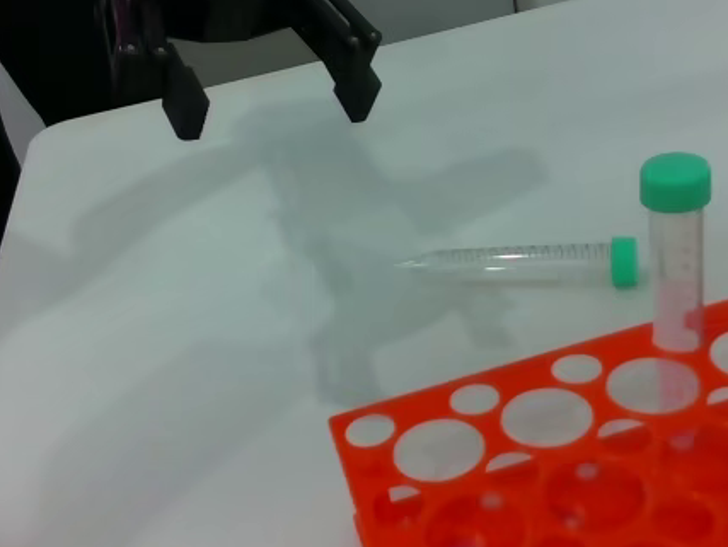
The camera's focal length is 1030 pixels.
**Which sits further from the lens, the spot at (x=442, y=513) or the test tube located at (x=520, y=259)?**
The test tube located at (x=520, y=259).

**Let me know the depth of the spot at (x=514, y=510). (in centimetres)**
32 cm.

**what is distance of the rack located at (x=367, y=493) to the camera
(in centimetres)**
33 cm.

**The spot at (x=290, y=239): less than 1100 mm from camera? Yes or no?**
Yes.

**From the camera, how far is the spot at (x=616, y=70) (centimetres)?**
74 cm.

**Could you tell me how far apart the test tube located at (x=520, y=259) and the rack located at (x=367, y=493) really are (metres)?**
0.26 m.

